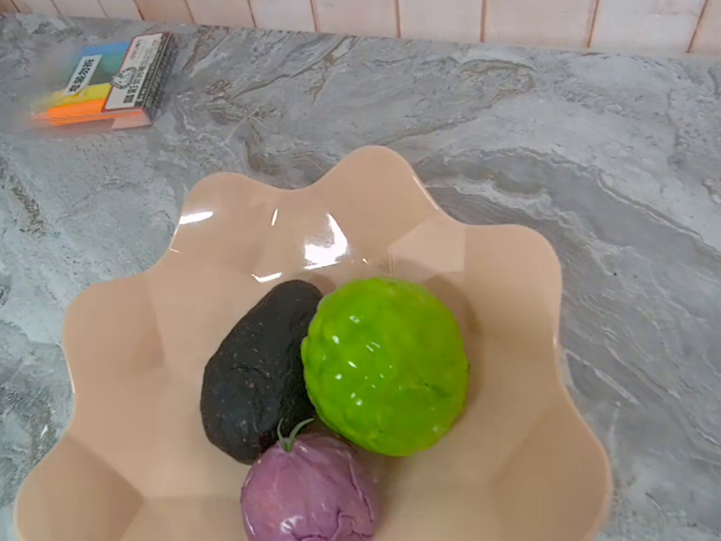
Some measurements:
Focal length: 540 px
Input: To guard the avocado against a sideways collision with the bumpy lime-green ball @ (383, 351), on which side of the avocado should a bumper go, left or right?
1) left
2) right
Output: 2)
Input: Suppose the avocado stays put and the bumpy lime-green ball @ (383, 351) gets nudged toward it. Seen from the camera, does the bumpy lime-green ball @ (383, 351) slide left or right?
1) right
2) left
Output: 2)
